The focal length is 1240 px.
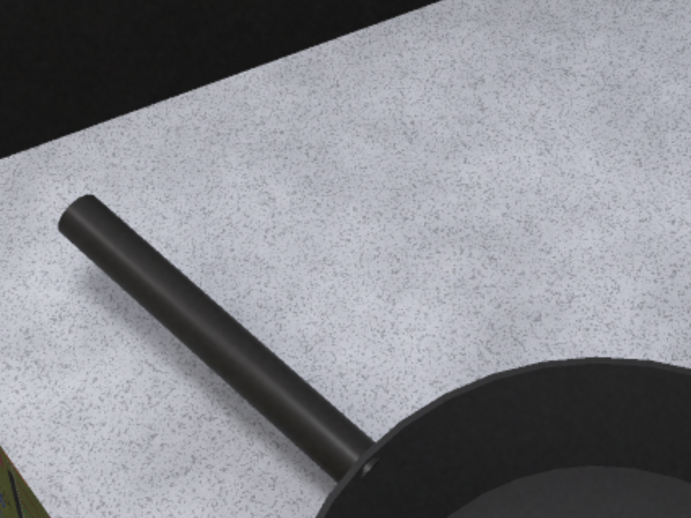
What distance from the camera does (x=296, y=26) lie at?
0.80 meters

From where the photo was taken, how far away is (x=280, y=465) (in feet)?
1.74

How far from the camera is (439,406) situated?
1.597 ft

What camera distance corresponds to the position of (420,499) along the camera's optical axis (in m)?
0.49

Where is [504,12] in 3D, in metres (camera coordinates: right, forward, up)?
(0.088, 0.679, 0.137)

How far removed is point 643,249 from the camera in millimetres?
575

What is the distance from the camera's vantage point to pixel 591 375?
49.2cm

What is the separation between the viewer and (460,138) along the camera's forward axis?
627 millimetres

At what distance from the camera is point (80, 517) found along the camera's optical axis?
1.728 feet

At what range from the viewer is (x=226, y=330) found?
0.50m
